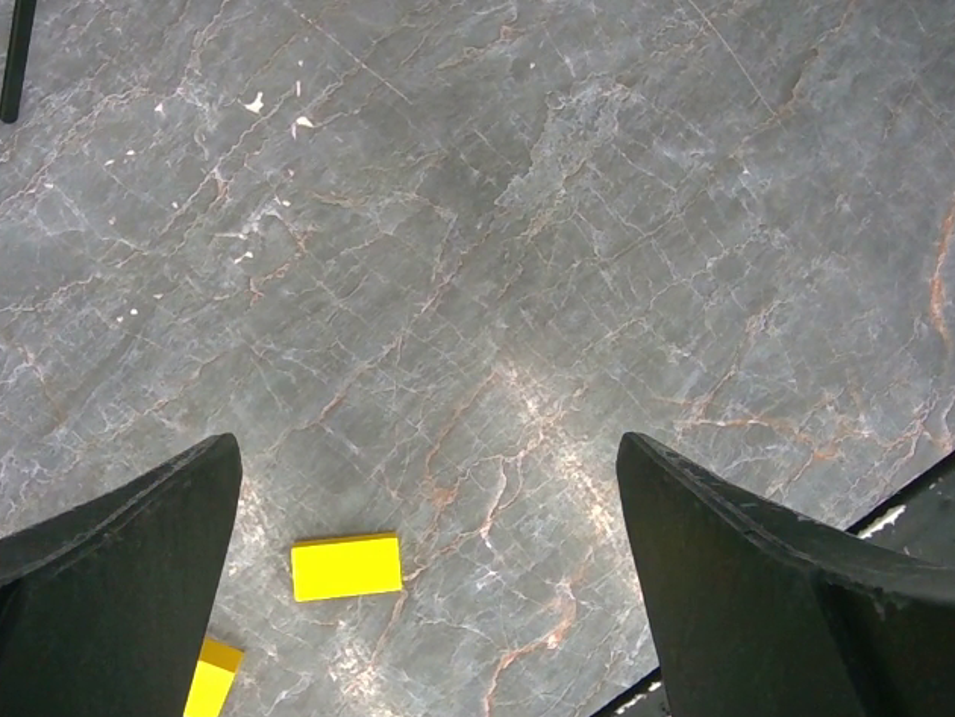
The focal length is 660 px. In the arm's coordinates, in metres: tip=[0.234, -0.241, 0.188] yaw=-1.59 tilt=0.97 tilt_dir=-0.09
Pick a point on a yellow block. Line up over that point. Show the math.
Yellow block: pixel (343, 567)
Where the gripper would land: (394, 434)
Error right in the picture ≈ -0.024 m
Error up in the picture ≈ -0.061 m
Picture right, in the arm's axes = (cos(yaw), sin(yaw)) = (cos(-1.59), sin(-1.59)) = (-0.019, -1.000)
Picture up, in the arm's axes = (-sin(yaw), cos(yaw)) = (1.000, -0.019)
Move = error right * picture right + error up * picture up = -0.024 * (-0.019, -1.000) + (-0.061) * (1.000, -0.019) = (-0.061, 0.025) m
New position = tip + move = (0.234, -0.241) + (-0.061, 0.025) = (0.173, -0.216) m
Length of the move = sqrt((-0.061)^2 + 0.025^2) = 0.066 m
Lined up to begin with (within 0.02 m)? 0.066 >= 0.02, so no
